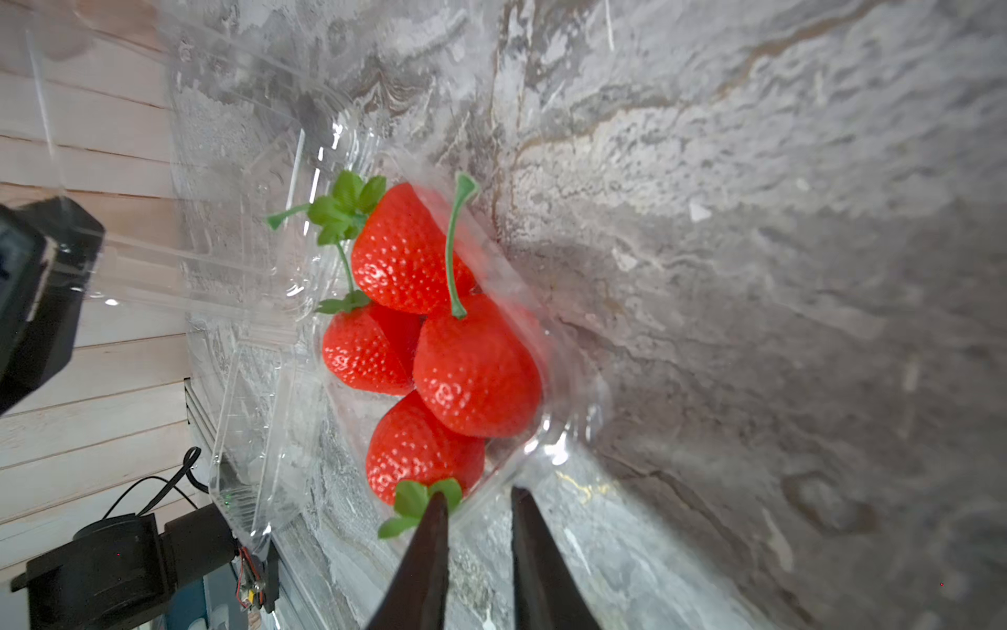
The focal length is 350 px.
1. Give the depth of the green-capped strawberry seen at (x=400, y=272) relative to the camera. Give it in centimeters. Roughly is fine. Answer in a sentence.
The camera sees the green-capped strawberry seen at (x=400, y=272) at a depth of 11 centimeters.
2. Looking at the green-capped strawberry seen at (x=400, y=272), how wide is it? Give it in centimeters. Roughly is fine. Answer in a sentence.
The physical width of the green-capped strawberry seen at (x=400, y=272) comes out to 3 centimeters.
